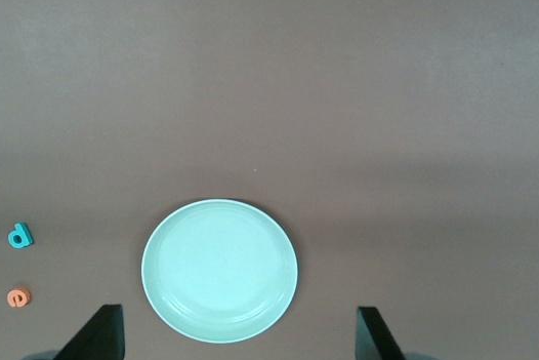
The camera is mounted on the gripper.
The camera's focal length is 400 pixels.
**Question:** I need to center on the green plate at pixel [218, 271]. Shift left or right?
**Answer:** Left.

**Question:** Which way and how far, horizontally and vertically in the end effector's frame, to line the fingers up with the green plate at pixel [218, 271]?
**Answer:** Left 5.4 cm, down 11.5 cm.

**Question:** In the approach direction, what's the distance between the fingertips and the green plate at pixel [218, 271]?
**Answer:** 35.2 cm.

